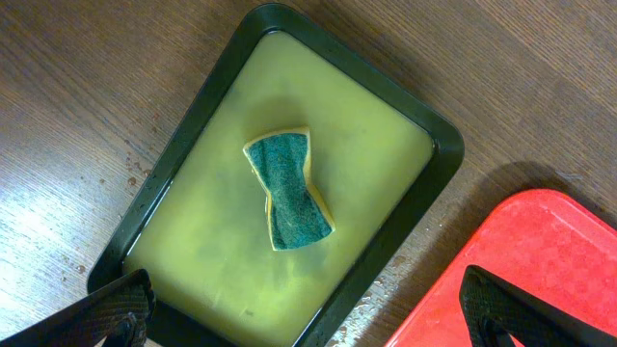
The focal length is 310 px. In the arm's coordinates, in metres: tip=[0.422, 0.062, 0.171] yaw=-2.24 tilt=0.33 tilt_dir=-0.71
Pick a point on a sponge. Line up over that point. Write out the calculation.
Sponge: at (301, 223)
Where the gripper would land: (305, 193)
Error right in the image ~ -0.003 m
Error up in the image ~ -0.024 m
Image right, in the arm's axes = (cos(yaw), sin(yaw)) = (cos(-2.24), sin(-2.24)) = (-0.620, -0.784)
Image up, in the arm's axes = (-sin(yaw), cos(yaw)) = (0.784, -0.620)
Move = error right * image right + error up * image up = -0.003 * (-0.620, -0.784) + (-0.024) * (0.784, -0.620) = (-0.017, 0.017) m
Target = tip + move = (0.422, 0.062) + (-0.017, 0.017) = (0.405, 0.079) m
Length of the move = sqrt((-0.017)**2 + 0.017**2) = 0.024 m
Already lined up (within 0.02 m)? 0.024 >= 0.02, so no
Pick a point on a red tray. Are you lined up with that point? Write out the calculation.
Red tray: at (543, 244)
Where the gripper would land: (305, 193)
Error right in the image ~ 0.218 m
Error up in the image ~ -0.050 m
Image right, in the arm's axes = (cos(yaw), sin(yaw)) = (cos(-2.24), sin(-2.24)) = (-0.620, -0.784)
Image up, in the arm's axes = (-sin(yaw), cos(yaw)) = (0.784, -0.620)
Move = error right * image right + error up * image up = 0.218 * (-0.620, -0.784) + (-0.050) * (0.784, -0.620) = (-0.174, -0.140) m
Target = tip + move = (0.422, 0.062) + (-0.174, -0.140) = (0.248, -0.078) m
Length of the move = sqrt((-0.174)**2 + (-0.140)**2) = 0.223 m
Lined up (within 0.02 m)? 0.223 >= 0.02, so no
